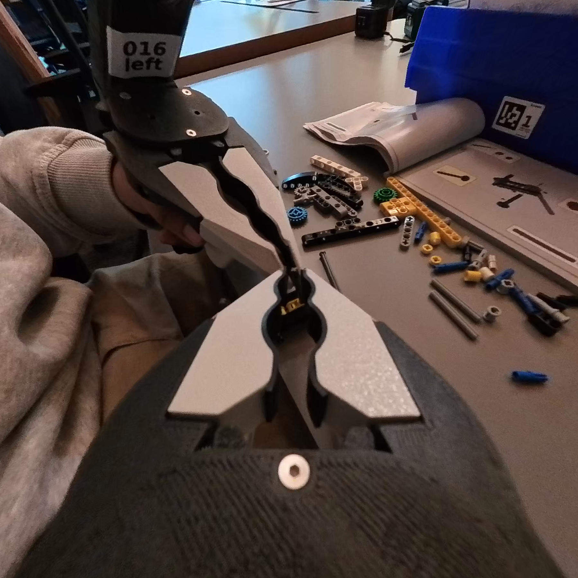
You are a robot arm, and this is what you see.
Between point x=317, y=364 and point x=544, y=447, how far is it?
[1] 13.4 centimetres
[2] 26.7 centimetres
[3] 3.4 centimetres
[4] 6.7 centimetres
[1]
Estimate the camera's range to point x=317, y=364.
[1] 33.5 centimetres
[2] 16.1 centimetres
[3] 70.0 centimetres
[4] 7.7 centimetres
[4]
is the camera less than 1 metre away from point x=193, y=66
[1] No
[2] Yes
[2]
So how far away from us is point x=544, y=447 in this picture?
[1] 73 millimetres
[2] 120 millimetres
[2]
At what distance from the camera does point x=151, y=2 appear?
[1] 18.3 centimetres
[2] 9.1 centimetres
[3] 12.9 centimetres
[3]
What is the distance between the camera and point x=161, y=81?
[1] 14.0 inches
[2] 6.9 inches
[2]
